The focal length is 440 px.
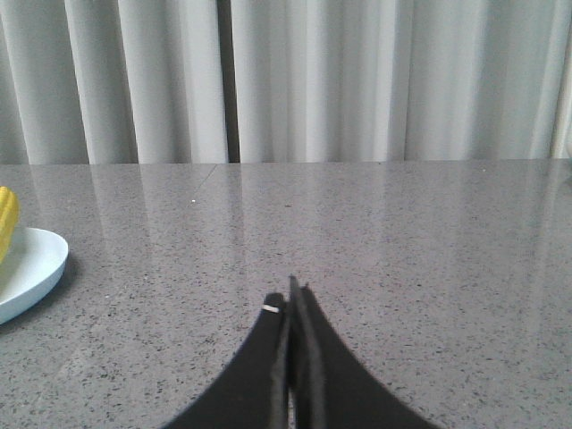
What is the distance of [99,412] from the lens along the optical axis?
0.760 feet

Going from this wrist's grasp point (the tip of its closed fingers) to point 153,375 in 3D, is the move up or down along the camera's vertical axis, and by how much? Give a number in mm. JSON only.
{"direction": "down", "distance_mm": 68}

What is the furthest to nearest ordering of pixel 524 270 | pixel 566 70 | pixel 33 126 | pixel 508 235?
pixel 33 126, pixel 566 70, pixel 508 235, pixel 524 270

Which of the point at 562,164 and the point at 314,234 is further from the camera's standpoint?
the point at 562,164

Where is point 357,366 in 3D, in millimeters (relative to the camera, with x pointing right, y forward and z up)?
(13, 78, -29)

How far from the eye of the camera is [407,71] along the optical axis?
692 millimetres

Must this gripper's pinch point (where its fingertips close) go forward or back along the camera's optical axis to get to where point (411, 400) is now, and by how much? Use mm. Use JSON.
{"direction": "forward", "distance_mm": 117}

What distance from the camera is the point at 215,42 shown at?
0.698 meters

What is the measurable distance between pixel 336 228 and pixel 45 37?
0.581 m

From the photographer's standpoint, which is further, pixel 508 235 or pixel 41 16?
pixel 41 16

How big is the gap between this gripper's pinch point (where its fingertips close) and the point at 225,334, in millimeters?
188

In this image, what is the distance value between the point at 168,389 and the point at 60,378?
66mm

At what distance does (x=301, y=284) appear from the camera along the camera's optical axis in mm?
352

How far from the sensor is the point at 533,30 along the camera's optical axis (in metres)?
0.666

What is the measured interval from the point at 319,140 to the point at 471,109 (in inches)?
9.58

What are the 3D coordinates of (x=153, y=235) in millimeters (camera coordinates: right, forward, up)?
(-134, 456, -32)

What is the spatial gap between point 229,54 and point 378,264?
47.2cm

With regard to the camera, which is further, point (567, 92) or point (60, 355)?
point (567, 92)

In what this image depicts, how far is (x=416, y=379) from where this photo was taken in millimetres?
249

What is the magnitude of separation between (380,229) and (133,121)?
19.30 inches

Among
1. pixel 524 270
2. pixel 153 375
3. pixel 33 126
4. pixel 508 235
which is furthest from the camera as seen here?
pixel 33 126

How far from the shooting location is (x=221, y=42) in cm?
70.4

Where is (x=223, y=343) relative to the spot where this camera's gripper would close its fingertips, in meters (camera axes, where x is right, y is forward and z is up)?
(-0.041, 0.166, -0.057)

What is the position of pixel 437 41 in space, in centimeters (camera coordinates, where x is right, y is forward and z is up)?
(23.7, 68.1, 25.0)

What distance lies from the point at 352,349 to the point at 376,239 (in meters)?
0.173

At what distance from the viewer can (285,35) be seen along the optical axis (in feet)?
2.275

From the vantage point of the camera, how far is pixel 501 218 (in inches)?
18.82
